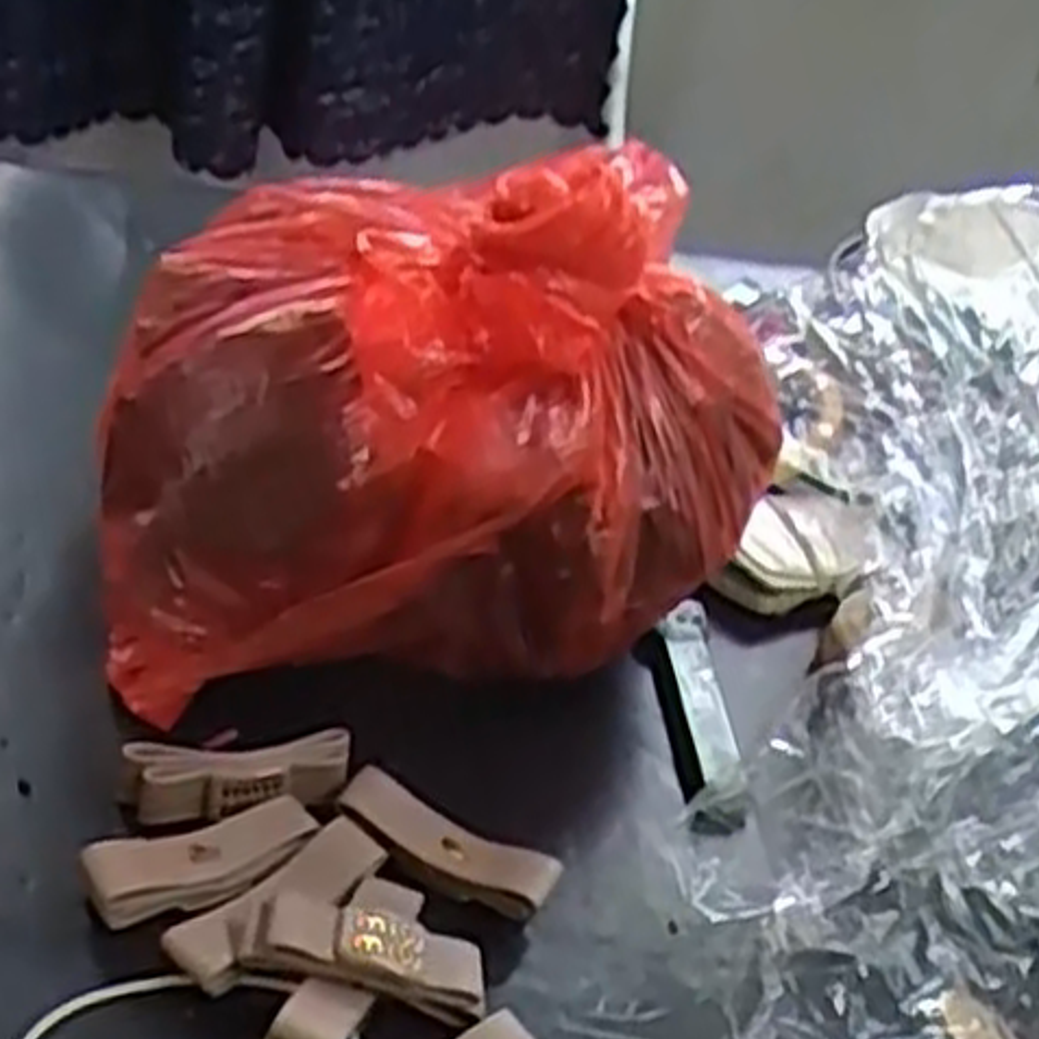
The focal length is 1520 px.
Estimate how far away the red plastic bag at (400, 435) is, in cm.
49.3
